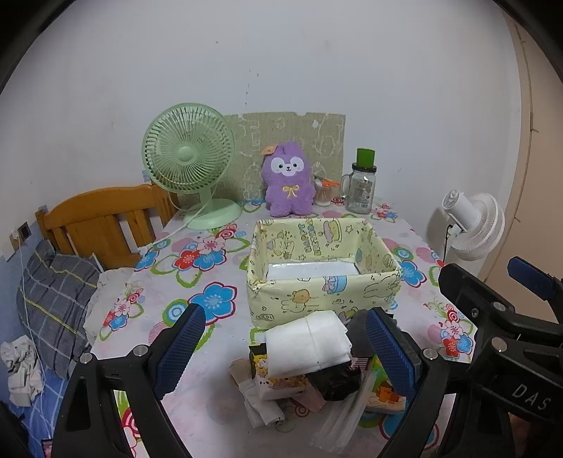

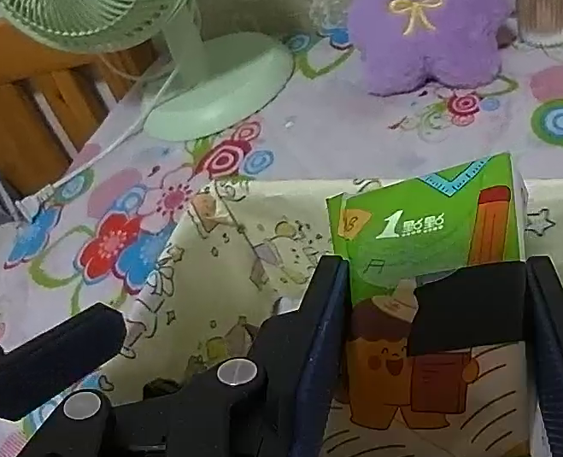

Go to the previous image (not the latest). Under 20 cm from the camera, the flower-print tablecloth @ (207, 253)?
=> No
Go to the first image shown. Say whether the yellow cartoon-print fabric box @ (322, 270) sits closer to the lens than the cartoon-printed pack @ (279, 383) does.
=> No
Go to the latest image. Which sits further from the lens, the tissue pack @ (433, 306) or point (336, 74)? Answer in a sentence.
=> Checking point (336, 74) against the tissue pack @ (433, 306), the farther from the camera turns out to be point (336, 74).
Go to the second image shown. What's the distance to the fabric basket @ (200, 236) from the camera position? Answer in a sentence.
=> The fabric basket @ (200, 236) is at a depth of 25.4 cm.
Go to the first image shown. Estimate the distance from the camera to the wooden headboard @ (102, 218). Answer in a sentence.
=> Measured from the camera, the wooden headboard @ (102, 218) is 63.6 cm away.
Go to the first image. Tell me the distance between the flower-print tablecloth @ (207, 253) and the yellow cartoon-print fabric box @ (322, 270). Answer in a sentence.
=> The distance separating the flower-print tablecloth @ (207, 253) and the yellow cartoon-print fabric box @ (322, 270) is roughly 24.5 cm.
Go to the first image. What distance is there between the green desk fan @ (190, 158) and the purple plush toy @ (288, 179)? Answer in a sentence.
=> The 3D distance between the green desk fan @ (190, 158) and the purple plush toy @ (288, 179) comes to 26.2 cm.
